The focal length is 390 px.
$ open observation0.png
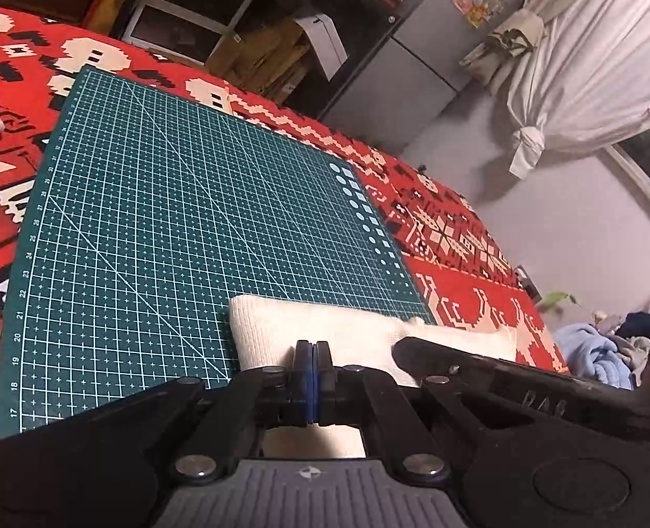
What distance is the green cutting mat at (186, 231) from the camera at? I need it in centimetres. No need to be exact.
21 cm
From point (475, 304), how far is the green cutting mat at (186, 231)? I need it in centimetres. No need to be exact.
32 cm
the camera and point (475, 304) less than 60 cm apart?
Yes
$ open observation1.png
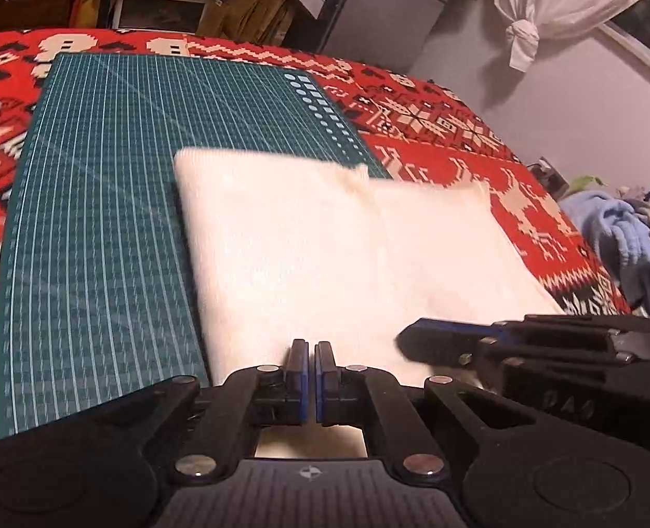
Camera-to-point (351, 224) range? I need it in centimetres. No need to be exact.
23 cm
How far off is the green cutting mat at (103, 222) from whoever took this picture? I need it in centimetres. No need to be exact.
19 cm
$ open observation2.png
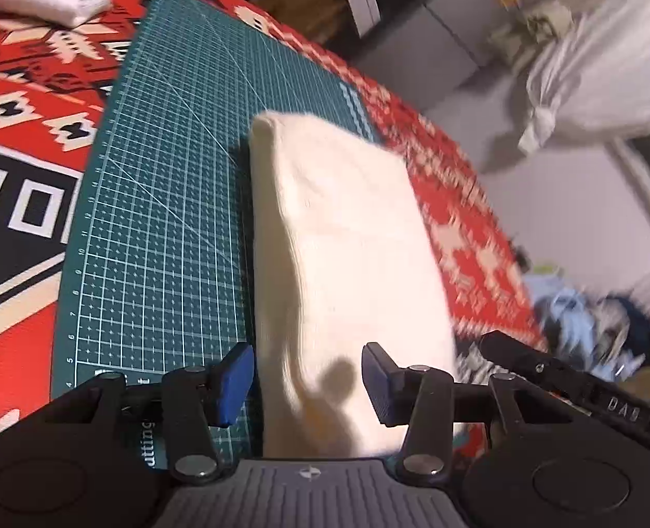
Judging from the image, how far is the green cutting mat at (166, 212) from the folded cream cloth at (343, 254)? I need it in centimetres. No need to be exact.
10 cm
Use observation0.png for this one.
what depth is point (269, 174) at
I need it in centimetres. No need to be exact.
31 cm
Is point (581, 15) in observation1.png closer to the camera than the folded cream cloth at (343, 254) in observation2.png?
No
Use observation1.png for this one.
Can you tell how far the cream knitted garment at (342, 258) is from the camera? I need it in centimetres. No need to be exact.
22 cm
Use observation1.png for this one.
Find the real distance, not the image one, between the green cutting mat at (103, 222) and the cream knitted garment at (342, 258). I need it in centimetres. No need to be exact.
14 cm
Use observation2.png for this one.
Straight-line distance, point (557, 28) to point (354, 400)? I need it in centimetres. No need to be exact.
180 cm
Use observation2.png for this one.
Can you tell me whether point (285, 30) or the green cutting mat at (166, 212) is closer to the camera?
The green cutting mat at (166, 212)
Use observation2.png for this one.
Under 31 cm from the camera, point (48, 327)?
Yes
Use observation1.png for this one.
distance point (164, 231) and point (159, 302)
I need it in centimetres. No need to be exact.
5 cm
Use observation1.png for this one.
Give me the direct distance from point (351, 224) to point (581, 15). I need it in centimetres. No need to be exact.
147 cm
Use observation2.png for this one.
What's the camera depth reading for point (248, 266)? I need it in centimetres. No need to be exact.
22 cm
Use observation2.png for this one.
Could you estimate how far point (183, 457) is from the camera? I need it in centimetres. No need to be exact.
6 cm
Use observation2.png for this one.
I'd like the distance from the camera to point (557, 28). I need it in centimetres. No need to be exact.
122 cm
